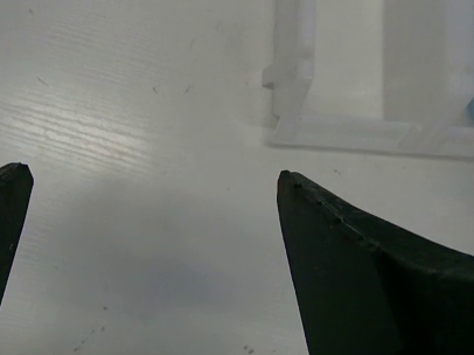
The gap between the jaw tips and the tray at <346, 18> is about 314 mm.
